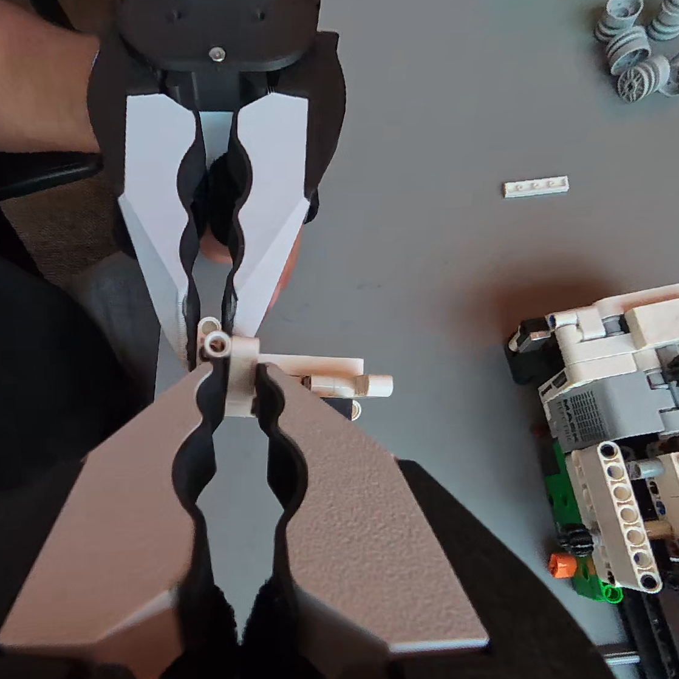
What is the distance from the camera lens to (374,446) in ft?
0.330

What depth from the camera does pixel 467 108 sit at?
0.342m

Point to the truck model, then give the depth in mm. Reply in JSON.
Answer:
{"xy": [673, 442], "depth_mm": 223}

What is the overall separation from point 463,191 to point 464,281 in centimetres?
5.6

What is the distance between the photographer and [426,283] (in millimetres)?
302

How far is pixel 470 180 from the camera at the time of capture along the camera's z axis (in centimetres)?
32.5

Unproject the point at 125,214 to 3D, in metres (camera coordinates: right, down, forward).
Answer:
(-0.073, -0.041, 0.163)

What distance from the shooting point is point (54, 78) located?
30.8cm

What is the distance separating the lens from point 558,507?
0.806 feet

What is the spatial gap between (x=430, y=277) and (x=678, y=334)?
0.121 meters

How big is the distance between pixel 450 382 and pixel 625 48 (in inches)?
8.02

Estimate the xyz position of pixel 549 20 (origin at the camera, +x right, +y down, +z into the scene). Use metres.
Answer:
(0.117, -0.184, 0.361)

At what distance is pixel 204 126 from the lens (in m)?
0.204

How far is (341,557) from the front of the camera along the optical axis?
7.2 centimetres
